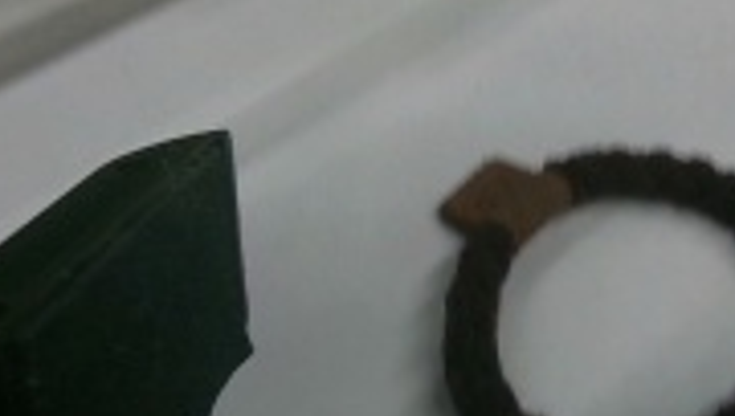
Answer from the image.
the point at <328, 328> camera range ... 0.141 metres
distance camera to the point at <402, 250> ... 0.147 metres
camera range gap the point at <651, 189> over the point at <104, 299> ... 0.073 metres
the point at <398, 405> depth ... 0.134 metres
